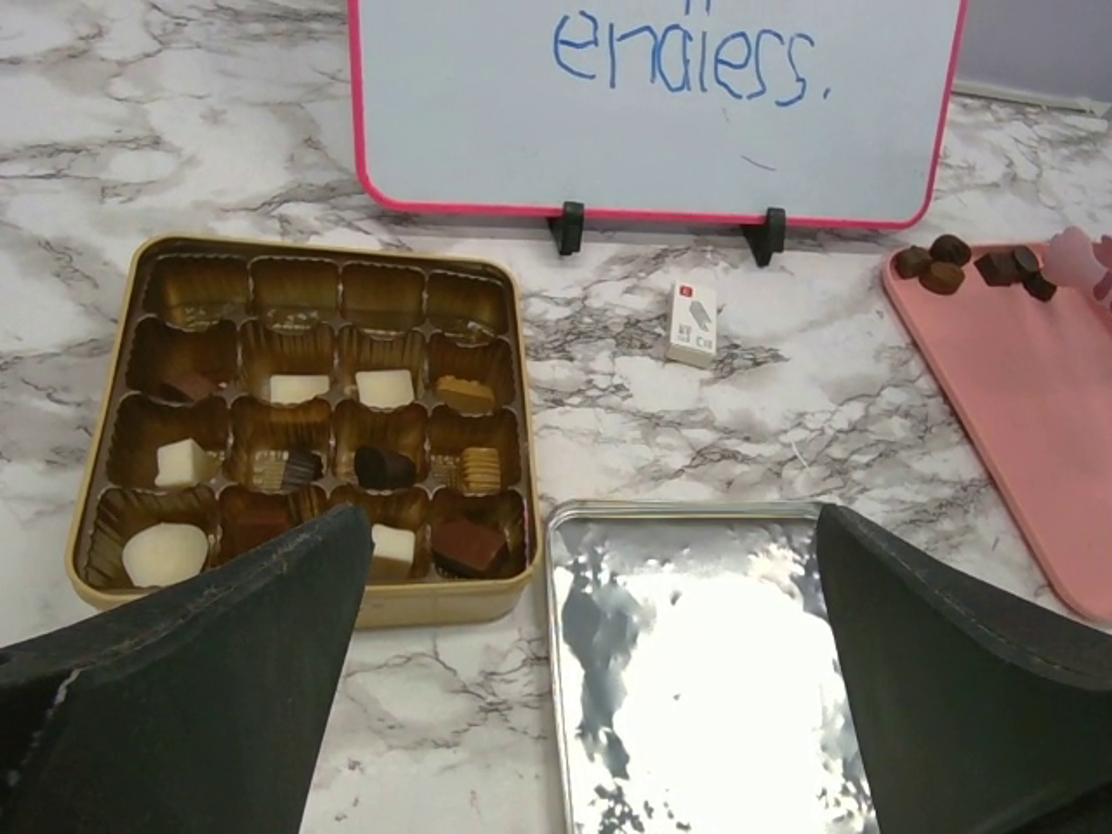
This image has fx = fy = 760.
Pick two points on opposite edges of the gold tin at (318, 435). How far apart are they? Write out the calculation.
Actual span: about 18.2 cm
Edges: (99, 419), (532, 451)
Apparent span = sqrt((532 - 99)^2 + (451 - 419)^2) = 434 px
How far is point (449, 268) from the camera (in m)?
0.399
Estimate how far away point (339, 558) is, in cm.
13.2
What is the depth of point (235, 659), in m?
0.097
